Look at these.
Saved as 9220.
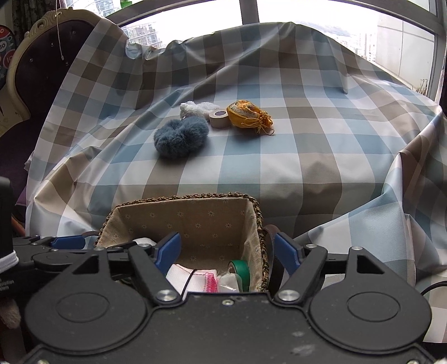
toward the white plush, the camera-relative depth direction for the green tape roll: farther
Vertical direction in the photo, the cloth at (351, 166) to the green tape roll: down.
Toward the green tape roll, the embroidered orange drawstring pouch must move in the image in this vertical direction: down.
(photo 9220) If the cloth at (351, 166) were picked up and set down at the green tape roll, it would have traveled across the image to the left.
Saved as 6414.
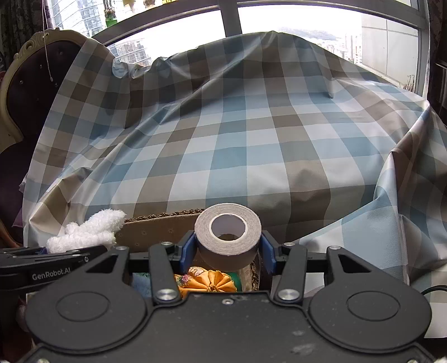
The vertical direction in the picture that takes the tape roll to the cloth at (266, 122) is up.
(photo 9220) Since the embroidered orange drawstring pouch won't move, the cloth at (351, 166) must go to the left in the image to meet it.
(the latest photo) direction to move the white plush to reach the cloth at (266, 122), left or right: right
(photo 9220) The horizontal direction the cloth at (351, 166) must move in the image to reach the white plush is left.
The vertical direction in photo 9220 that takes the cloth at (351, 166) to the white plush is up.
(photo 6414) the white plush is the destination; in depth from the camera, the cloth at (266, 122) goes closer
